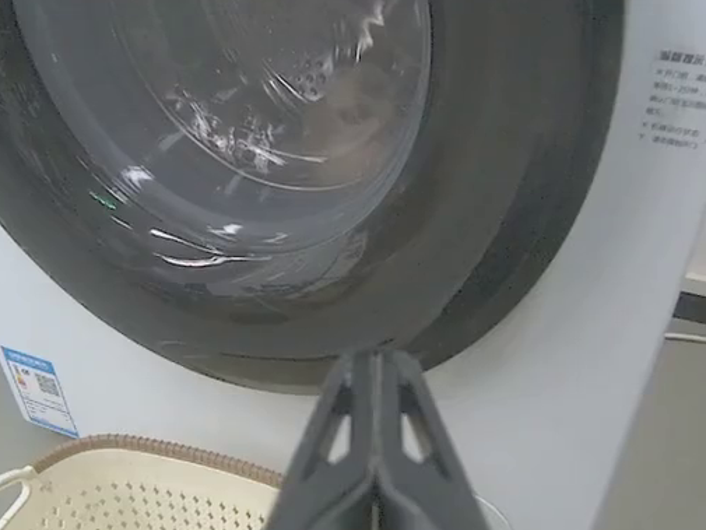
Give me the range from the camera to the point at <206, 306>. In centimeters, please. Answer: 49.7 cm
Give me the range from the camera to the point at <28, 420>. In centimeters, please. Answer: 76.2 cm
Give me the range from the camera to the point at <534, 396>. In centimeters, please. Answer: 46.9 cm
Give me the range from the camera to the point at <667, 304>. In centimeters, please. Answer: 39.8 cm
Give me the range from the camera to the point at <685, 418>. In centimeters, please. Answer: 81.3 cm
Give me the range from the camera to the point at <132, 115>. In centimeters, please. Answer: 54.1 cm
